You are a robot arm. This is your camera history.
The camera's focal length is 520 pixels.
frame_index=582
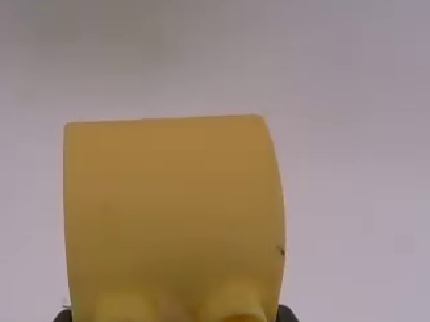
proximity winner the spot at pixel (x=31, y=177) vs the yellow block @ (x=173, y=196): the yellow block @ (x=173, y=196)
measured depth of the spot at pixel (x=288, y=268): 19.8cm
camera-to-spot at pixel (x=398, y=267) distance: 21.1cm
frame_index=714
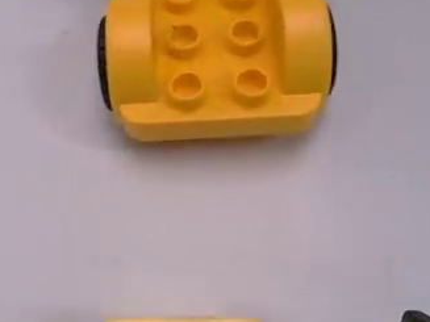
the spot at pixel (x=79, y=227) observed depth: 13.3cm
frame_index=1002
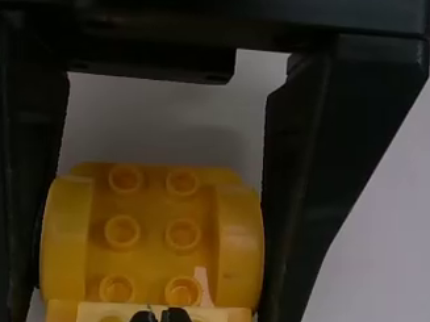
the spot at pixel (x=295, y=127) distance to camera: 11.6cm
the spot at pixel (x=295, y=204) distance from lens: 10.9cm
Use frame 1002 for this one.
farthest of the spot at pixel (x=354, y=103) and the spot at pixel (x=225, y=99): the spot at pixel (x=225, y=99)
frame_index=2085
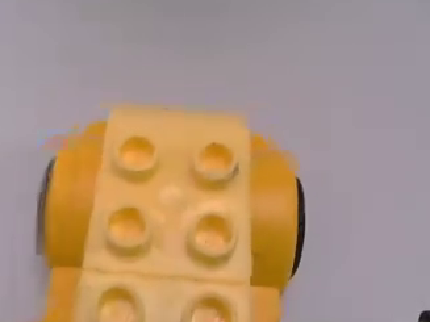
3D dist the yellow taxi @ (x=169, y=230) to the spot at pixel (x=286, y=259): 3.0cm
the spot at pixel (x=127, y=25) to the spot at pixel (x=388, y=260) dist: 11.4cm
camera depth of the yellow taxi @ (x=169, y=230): 9.9cm
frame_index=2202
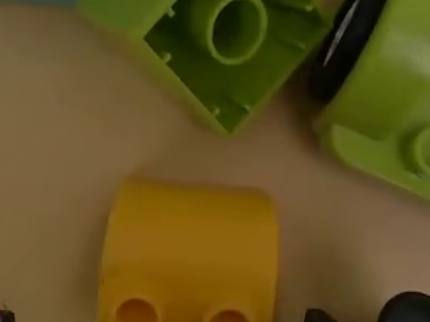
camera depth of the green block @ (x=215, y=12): 9.2cm
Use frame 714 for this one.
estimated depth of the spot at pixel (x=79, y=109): 15.0cm
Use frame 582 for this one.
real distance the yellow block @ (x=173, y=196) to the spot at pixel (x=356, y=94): 10.2cm
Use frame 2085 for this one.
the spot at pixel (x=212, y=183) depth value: 10.5cm
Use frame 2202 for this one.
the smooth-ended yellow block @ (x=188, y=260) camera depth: 9.3cm
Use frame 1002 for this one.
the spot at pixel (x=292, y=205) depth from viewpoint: 11.0cm
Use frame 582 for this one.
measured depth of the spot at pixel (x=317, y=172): 17.7cm
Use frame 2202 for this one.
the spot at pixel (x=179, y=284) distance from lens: 9.3cm
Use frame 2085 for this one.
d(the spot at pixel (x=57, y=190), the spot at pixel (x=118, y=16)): 9.4cm
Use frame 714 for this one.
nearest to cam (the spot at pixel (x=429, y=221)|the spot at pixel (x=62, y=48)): the spot at pixel (x=429, y=221)
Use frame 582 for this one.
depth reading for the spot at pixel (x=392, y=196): 19.0cm
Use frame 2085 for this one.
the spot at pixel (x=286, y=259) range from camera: 11.5cm
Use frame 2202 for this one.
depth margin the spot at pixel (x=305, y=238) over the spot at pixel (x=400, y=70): 2.9cm
